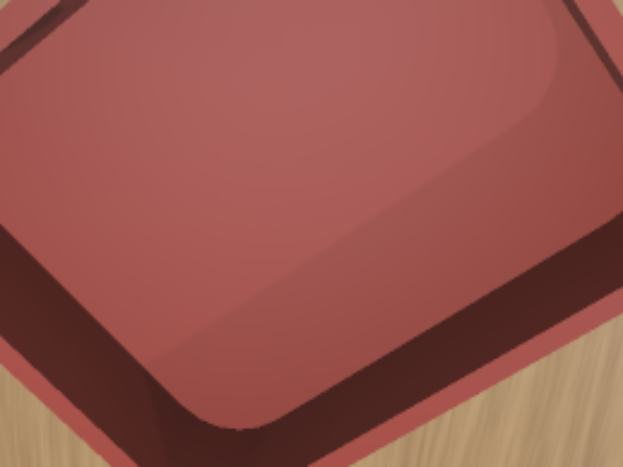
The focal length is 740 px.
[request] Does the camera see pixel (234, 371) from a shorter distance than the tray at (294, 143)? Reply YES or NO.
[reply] NO
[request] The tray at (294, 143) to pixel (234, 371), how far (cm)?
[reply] 6.4 cm
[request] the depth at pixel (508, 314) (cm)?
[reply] 16.3 cm
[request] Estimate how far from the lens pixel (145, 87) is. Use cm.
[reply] 16.2 cm
